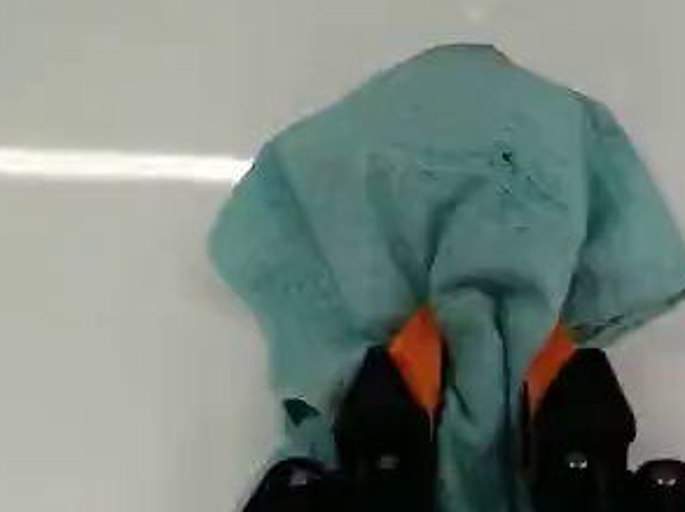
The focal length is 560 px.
How far back from the lens is the green towel near column 457, row 157? No need to be exact. Answer: 0.15 m
How far back from the lens is the spot at column 3, row 122? No need to be exact. Answer: 0.28 m
How far back from the lens is the spot at column 190, row 501? No need to be exact. Answer: 0.21 m
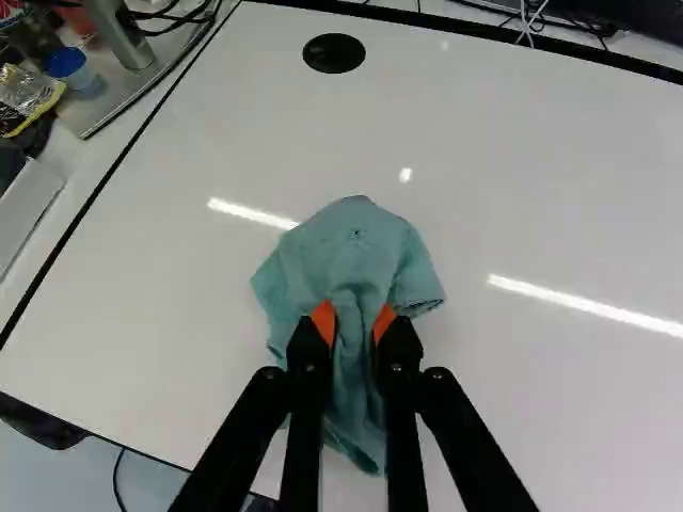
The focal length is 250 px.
How far back from the lens is the spot at column 72, row 172? No need to be exact. Answer: 0.34 m
How far back from the lens is the spot at column 591, row 497? No need to be exact. Answer: 0.18 m
How far back from the lens is the spot at column 222, row 192? No need to be exact. Answer: 0.28 m
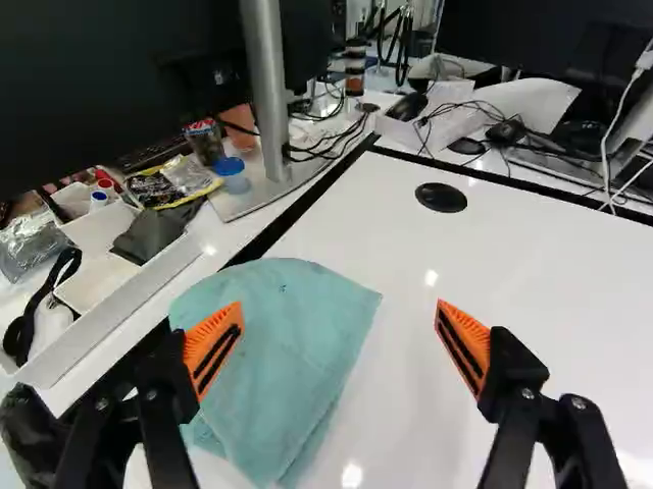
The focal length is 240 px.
How far back from the lens is the white table near column 490, row 265? No need to be exact. Answer: 0.32 m
How far back from the lens is the white tray near column 113, row 307? No need to be exact. Answer: 0.29 m
How far back from the lens is the crumpled towel near column 277, row 357? No need to be exact. Answer: 0.20 m
